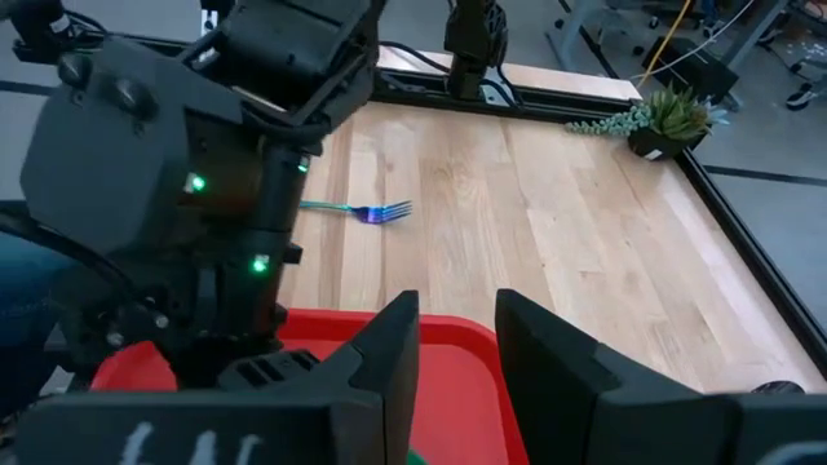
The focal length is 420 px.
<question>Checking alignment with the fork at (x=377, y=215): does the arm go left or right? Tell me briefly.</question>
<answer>For the fork at (x=377, y=215), it's left.</answer>
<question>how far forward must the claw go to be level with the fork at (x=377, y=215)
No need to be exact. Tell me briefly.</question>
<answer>377 mm forward.</answer>
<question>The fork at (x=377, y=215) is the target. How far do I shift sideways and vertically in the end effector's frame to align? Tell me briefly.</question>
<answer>Move 55 mm left and 97 mm down.</answer>
